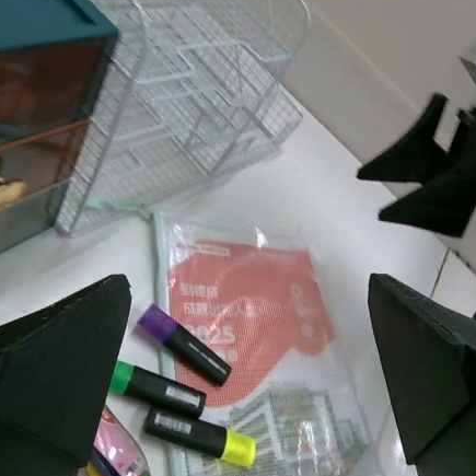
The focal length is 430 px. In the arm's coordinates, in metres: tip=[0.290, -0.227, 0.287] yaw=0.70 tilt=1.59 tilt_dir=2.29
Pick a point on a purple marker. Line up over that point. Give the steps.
Purple marker: at (180, 341)
Going straight down, the gripper lands at: (83, 456)
Offset right in the picture: about 0.059 m
Offset up in the picture: about 0.104 m
Picture right, in the arm's axes = (cos(yaw), sin(yaw)) = (cos(0.70), sin(0.70)) = (0.765, 0.644)
Picture up, in the arm's axes = (-sin(yaw), cos(yaw)) = (-0.644, 0.765)
Move = offset right * picture right + offset up * picture up = 0.059 * (0.765, 0.644) + 0.104 * (-0.644, 0.765) = (-0.022, 0.118) m
Goal = tip + move = (0.290, -0.227) + (-0.022, 0.118) = (0.268, -0.109) m
Length of the move = sqrt((-0.022)^2 + 0.118^2) = 0.120 m
Lined up before moving (within 0.02 m)? 0.120 >= 0.02, so no
